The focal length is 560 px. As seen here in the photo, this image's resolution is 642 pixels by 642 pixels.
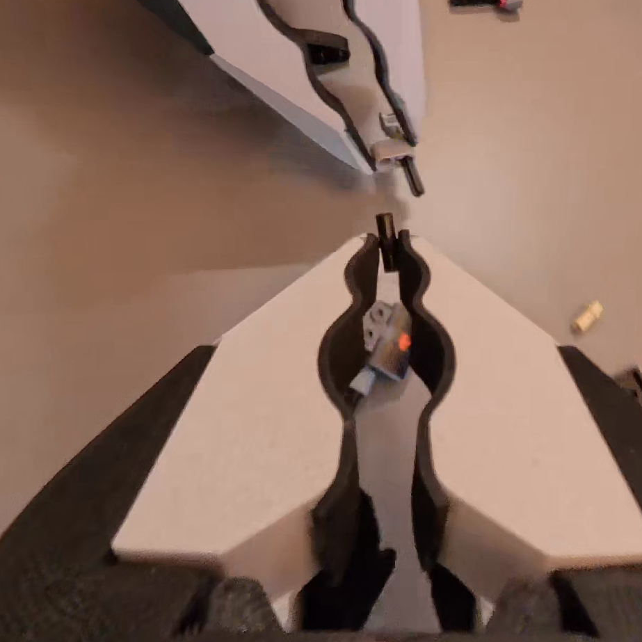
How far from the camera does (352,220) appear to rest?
216 millimetres

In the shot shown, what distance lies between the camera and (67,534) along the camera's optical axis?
71 mm

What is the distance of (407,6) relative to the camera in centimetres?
16.0

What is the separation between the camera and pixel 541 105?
8.86 inches

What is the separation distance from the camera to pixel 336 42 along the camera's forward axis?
0.23 m

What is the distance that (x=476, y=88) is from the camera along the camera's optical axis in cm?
23.1

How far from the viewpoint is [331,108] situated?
0.17m

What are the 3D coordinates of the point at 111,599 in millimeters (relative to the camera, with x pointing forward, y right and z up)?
(64, -21, -29)

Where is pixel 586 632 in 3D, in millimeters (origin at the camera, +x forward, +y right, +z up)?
(57, 29, -32)

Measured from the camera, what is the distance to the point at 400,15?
0.16m

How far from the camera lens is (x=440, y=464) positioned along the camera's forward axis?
7.4cm
